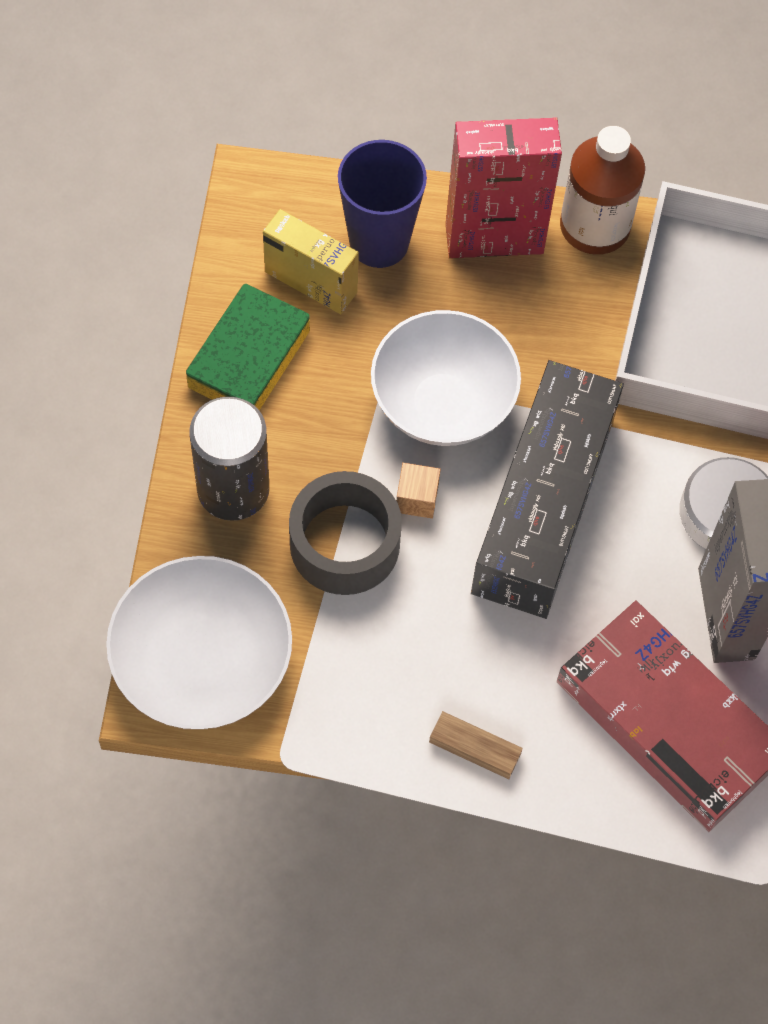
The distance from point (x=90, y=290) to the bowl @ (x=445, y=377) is 3.4 ft.
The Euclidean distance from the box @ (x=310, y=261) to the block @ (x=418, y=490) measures 0.8 ft.
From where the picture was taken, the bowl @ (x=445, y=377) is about 6.3 ft away.
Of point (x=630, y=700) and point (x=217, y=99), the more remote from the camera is point (x=217, y=99).
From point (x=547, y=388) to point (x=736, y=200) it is 0.9 ft.
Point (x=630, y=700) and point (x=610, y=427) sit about 0.9 ft from each other.
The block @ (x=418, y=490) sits 6.0 ft from the camera.
